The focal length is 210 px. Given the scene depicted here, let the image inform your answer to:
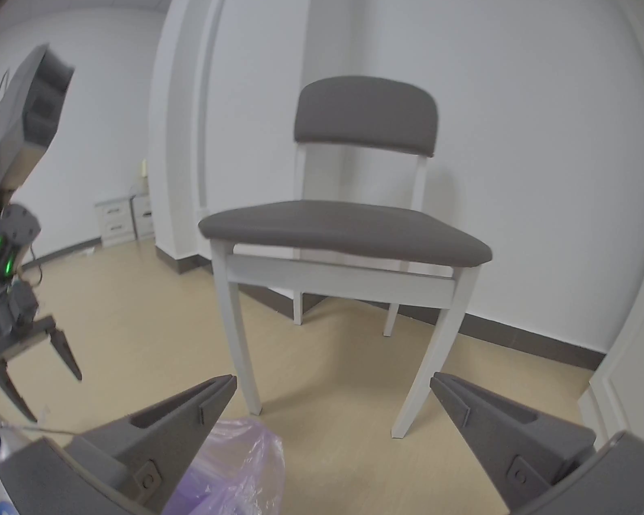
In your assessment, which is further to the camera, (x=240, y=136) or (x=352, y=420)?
(x=240, y=136)

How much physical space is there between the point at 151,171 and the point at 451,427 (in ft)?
6.13

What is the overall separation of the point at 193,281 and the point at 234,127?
2.580ft

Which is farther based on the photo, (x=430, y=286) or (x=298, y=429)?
(x=298, y=429)

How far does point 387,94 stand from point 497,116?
37.5 centimetres

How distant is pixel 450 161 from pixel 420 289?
0.58 metres

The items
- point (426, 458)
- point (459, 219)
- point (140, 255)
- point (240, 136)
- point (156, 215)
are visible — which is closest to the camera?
point (426, 458)

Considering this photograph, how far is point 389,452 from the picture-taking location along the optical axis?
0.32 m

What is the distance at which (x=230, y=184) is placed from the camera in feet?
2.72

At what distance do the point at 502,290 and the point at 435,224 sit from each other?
0.56 m

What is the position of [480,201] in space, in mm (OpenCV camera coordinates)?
(509, -190, 568)

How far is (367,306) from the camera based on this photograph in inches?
34.92

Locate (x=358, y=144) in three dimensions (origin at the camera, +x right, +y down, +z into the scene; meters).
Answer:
(0.095, -0.306, 0.527)

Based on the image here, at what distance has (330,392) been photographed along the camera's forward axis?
0.47m

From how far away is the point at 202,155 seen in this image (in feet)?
3.00

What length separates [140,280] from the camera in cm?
100.5

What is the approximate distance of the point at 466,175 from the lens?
1.880ft

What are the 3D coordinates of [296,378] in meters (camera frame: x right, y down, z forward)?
(-0.071, 0.329, 0.516)

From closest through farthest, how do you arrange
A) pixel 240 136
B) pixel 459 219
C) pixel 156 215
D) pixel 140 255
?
pixel 459 219
pixel 240 136
pixel 156 215
pixel 140 255

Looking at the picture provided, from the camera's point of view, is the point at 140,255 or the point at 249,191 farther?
the point at 140,255

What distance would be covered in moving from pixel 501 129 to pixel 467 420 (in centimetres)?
79.9

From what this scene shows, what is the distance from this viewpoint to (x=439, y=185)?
2.082ft

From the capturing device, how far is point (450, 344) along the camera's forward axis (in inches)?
9.98
